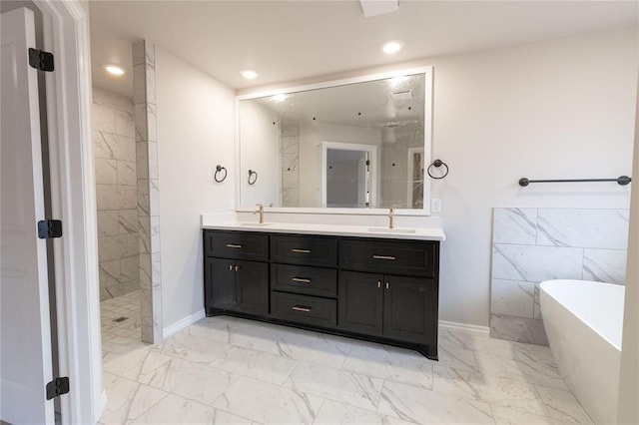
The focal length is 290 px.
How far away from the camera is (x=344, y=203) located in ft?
9.28

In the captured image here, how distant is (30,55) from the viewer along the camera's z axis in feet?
4.30

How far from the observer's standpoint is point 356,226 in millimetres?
2633

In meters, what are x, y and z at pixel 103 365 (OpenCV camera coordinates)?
(-1.52, 1.08, 2.00)

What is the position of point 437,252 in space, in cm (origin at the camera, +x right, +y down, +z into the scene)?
(84, 29, 201)

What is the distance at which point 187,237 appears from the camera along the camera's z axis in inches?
102

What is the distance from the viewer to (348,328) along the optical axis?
227cm

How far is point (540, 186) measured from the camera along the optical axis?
7.32 ft

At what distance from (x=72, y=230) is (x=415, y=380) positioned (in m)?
2.12

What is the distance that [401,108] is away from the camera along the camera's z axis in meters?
2.59

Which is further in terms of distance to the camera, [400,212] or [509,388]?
[400,212]

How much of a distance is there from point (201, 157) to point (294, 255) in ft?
4.27

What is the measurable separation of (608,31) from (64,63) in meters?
3.42

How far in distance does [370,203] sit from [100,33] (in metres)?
2.52

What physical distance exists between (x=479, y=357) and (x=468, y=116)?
1903 millimetres

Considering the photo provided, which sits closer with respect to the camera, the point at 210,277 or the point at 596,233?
the point at 596,233

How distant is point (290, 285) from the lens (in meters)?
2.44

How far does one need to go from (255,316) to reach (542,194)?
2.66m

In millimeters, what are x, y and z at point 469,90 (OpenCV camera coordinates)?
(1258, -1024, 2387)

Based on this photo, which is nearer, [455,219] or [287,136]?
[455,219]

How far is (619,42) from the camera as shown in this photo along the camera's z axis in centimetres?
203

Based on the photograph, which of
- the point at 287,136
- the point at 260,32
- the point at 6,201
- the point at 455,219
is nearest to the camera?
the point at 6,201

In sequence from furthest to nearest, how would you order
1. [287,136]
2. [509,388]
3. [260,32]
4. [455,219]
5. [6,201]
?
1. [287,136]
2. [455,219]
3. [260,32]
4. [509,388]
5. [6,201]
